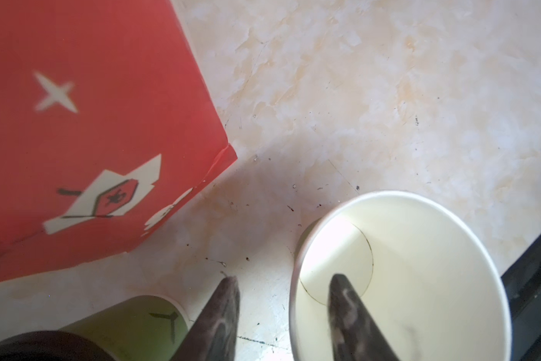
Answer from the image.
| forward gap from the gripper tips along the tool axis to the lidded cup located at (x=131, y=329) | 17mm |
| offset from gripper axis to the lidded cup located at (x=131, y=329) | left: 74mm, down: 47mm |
